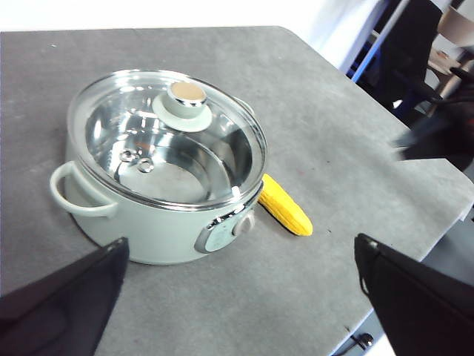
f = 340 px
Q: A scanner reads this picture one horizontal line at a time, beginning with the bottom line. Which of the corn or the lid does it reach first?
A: The corn
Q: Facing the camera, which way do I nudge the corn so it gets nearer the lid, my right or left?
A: Right
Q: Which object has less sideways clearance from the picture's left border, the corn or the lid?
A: The lid
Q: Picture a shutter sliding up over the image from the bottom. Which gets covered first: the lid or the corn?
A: The corn
